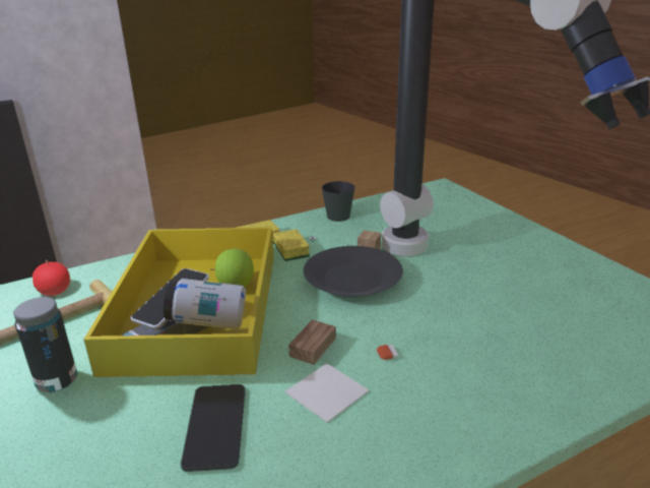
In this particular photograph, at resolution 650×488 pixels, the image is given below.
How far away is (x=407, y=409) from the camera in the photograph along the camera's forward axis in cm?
85.0

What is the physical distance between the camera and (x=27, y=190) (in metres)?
2.127

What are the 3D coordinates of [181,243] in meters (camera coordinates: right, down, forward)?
(-0.306, -0.001, 1.236)

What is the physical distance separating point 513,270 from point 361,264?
0.313 metres

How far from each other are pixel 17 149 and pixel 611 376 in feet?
6.544

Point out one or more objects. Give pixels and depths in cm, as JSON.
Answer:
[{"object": "jar", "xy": [204, 303], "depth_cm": 92.6}, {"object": "plate", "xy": [352, 270], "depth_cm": 119.8}, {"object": "plug", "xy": [387, 352], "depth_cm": 95.3}]

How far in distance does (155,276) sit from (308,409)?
50.6 cm

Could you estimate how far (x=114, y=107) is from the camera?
2.313 meters

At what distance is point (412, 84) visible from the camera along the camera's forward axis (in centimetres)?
109.9

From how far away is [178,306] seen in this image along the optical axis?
924 millimetres

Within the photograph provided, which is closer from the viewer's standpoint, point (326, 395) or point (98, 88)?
point (326, 395)

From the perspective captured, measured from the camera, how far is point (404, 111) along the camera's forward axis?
3.702 ft

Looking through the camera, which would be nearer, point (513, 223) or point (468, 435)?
point (468, 435)

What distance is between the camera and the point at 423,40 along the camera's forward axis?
3.484 ft

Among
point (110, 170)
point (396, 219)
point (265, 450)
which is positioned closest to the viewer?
point (265, 450)

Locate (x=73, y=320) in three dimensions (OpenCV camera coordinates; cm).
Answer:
(-46.3, 14.1, 106.8)

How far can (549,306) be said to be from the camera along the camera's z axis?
107.6cm

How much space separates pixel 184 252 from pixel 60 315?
39.8cm
